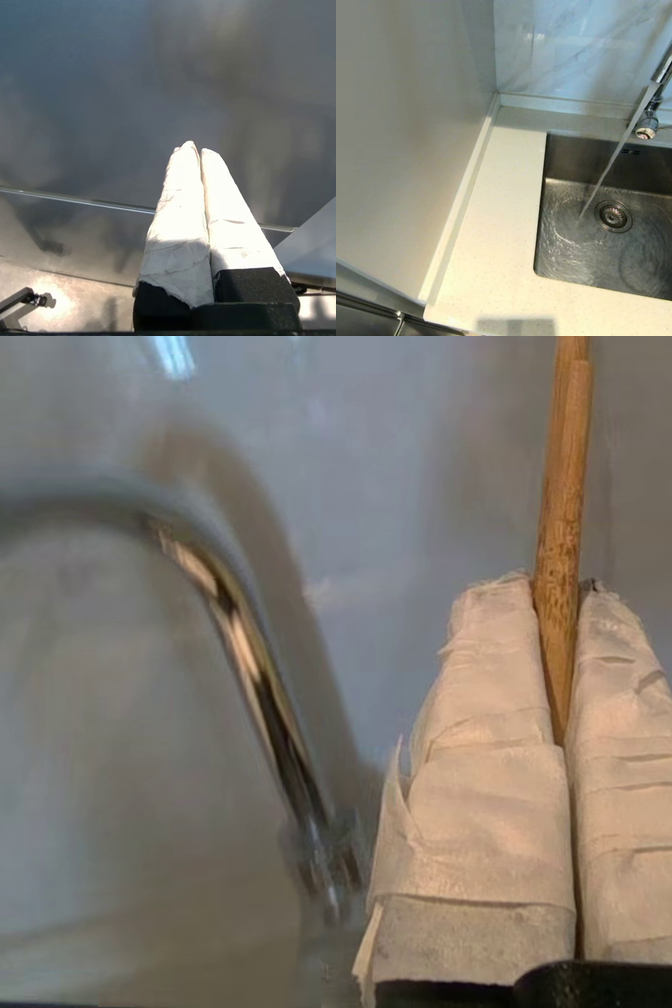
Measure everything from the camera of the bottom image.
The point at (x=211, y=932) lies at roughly 50.4 centimetres from the camera.
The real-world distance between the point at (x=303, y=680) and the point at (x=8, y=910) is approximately 24.0 centimetres.
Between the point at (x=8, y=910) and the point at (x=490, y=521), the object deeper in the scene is the point at (x=8, y=910).
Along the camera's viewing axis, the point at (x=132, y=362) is 35.3 centimetres out.
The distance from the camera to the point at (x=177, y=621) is 41.8 centimetres.
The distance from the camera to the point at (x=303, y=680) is 43.1 centimetres.
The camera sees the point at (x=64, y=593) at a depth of 41.0 centimetres.
